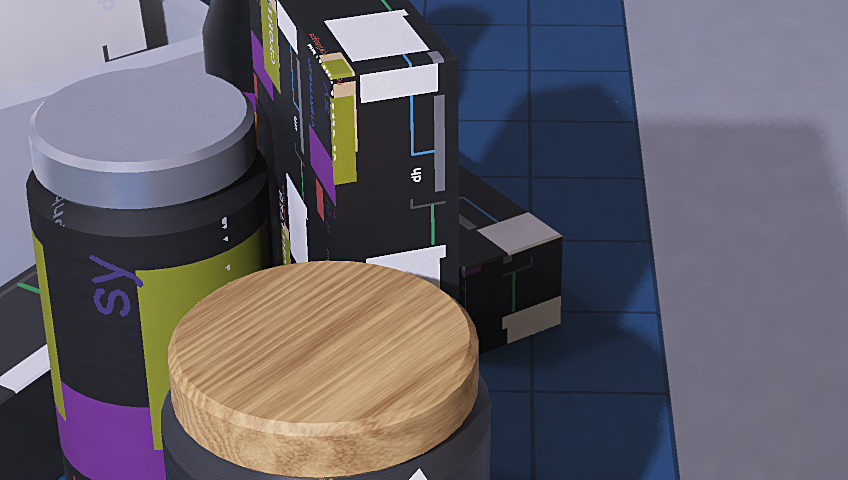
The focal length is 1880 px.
measured depth of the spot at pixel (209, 256): 0.51 m
depth order the jar at (136, 245) vs the spot at pixel (358, 392) - farther: The jar at (136, 245)
depth difference (the spot at pixel (466, 143) farther than the spot at pixel (256, 301)): 0.37 m
estimated depth of the spot at pixel (185, 359): 0.43 m
farther of the spot at pixel (99, 249) and the spot at pixel (204, 361): The spot at pixel (99, 249)
